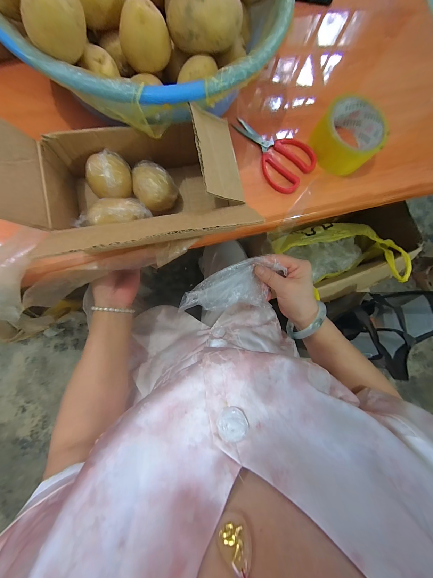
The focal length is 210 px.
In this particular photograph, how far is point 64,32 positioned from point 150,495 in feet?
1.320

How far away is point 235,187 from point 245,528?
29.3 cm

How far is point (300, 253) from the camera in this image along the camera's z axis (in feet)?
1.878

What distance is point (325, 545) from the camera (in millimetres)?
132

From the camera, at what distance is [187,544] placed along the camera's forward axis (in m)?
0.141

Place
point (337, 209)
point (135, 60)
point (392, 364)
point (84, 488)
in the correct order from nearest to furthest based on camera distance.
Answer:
point (84, 488) < point (135, 60) < point (337, 209) < point (392, 364)

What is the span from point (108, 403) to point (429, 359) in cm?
141.5

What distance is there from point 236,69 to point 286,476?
14.83 inches

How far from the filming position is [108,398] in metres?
0.306

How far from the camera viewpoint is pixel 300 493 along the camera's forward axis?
154mm

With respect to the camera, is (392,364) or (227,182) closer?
(227,182)

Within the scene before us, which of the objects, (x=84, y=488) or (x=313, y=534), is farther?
(x=84, y=488)

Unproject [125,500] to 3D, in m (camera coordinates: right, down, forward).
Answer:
(-0.071, 0.165, 0.164)

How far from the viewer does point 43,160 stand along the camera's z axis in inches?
8.85

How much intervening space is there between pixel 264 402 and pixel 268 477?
0.058 meters

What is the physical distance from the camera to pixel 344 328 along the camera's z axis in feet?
1.721

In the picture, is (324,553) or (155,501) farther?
(155,501)

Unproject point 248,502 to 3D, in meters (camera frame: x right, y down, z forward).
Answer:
(0.025, 0.164, 0.161)

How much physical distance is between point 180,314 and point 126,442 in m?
0.307

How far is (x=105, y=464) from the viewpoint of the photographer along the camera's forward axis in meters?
0.173

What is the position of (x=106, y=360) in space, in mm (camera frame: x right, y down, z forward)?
(-164, 108, 314)

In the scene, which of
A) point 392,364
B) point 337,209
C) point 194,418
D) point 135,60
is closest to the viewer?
point 194,418

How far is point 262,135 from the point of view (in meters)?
0.334
